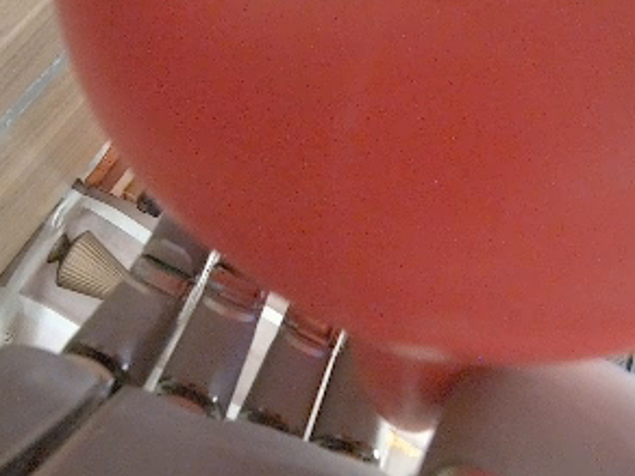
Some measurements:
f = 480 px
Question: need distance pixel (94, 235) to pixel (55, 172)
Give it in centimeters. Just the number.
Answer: 10.6

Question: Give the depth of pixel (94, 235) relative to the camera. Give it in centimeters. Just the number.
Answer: 64.1

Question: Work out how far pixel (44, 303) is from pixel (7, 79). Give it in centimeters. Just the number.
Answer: 31.5

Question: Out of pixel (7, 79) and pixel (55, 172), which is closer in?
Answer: pixel (7, 79)

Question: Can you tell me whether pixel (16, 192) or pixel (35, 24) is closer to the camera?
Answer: pixel (35, 24)

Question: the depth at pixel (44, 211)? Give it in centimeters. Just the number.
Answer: 59.8

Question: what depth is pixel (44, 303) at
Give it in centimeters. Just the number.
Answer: 58.7

